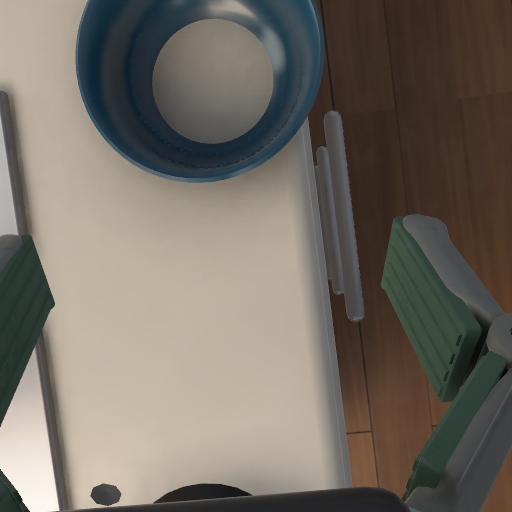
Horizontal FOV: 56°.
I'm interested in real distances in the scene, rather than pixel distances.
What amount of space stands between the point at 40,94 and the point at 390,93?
1.04 m

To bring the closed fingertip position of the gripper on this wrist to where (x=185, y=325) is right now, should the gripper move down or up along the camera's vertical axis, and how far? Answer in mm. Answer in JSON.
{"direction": "down", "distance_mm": 29}

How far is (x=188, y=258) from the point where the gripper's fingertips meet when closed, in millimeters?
71

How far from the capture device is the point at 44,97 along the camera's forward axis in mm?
207

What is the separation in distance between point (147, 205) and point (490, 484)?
16.4 cm

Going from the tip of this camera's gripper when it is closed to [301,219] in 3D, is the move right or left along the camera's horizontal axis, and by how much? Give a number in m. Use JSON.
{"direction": "right", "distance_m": 0.030}

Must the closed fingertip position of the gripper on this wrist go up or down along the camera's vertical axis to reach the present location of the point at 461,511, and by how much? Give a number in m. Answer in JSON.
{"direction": "down", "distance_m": 0.039}

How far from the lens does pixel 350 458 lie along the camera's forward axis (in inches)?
45.81

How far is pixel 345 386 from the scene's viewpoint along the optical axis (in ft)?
3.79

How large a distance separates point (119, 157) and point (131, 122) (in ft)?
0.06

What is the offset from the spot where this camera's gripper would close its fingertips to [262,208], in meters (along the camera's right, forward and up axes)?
(0.013, 0.065, 0.021)

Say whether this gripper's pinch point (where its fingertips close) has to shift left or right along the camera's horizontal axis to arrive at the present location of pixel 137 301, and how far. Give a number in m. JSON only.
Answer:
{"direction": "left", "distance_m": 0.041}

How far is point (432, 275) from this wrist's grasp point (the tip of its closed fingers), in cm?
5.8

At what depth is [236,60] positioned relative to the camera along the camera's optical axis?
0.652 feet

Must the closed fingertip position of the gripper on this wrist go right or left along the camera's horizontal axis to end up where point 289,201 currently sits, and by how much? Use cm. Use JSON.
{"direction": "right", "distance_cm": 2.5}

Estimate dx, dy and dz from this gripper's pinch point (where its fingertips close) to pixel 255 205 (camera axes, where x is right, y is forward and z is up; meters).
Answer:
(0.010, 0.065, 0.022)

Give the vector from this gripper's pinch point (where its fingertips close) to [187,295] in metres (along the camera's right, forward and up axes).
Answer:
(-0.019, 0.070, -0.016)

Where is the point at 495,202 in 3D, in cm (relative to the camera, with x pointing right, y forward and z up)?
(55.2, 110.2, 12.3)

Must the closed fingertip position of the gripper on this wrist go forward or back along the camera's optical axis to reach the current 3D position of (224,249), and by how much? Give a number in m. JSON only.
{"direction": "forward", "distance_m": 0.067}

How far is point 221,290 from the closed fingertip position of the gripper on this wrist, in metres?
0.07
